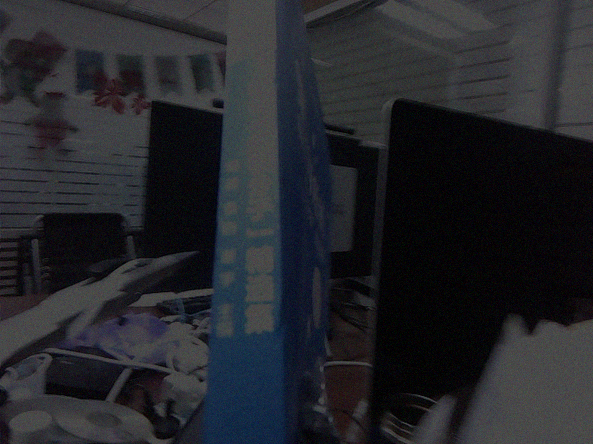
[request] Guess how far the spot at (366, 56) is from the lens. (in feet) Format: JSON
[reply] {"answer_ft": 6.8}
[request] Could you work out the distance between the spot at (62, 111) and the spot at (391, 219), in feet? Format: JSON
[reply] {"answer_ft": 7.2}
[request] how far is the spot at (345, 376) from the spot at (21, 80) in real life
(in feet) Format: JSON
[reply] {"answer_ft": 6.9}
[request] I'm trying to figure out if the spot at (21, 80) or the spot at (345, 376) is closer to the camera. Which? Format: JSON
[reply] {"answer": "spot at (345, 376)"}
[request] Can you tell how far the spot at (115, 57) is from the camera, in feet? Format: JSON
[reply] {"answer_ft": 7.6}
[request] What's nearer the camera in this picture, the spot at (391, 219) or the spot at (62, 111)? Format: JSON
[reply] {"answer": "spot at (391, 219)"}
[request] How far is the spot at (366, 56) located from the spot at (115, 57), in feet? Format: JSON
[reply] {"answer_ft": 4.5}
